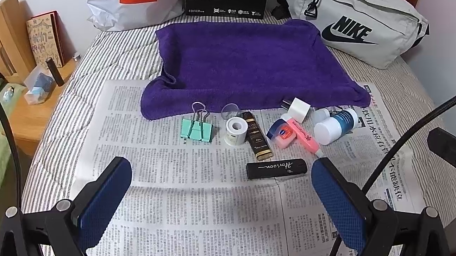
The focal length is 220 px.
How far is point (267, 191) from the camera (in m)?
0.24
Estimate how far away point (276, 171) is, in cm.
25.3
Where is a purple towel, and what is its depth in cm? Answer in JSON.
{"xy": [253, 66], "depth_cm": 40.1}
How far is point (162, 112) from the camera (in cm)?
31.0
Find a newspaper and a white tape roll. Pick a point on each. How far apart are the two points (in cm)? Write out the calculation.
Newspaper: at (198, 236), depth: about 20.2 cm
White tape roll: at (235, 126), depth: about 28.8 cm
Offset across the image: about 12.2 cm
Depth offset = 28.8 - 20.2 = 8.6 cm
Total distance = sqrt(offset across the image^2 + depth offset^2) = sqrt(12.2^2 + 8.6^2) = 14.9 cm
